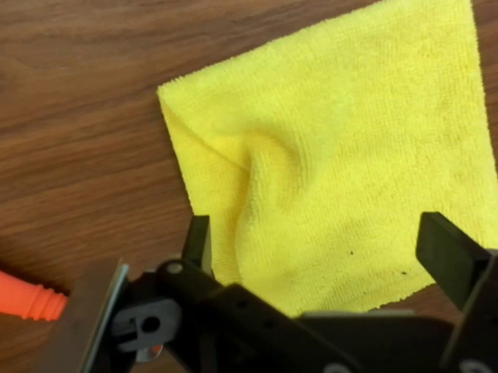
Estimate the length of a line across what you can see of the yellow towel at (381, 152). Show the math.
Actual span ≈ 15.4 cm
Opposite edges: (196, 213), (485, 118)
Apparent span = √((485 − 196)² + (213 − 118)²) = 304 px
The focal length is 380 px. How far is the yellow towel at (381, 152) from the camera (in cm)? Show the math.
Distance from the camera = focal length × actual span / apparent span = 380 × 15.4 / 304 = 19.2 cm
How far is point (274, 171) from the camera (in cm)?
18.2
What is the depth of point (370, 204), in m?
0.198
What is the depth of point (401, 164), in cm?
19.5
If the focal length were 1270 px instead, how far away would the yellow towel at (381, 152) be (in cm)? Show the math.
Distance from the camera = focal length × actual span / apparent span = 1270 × 15.4 / 304 = 64.3 cm
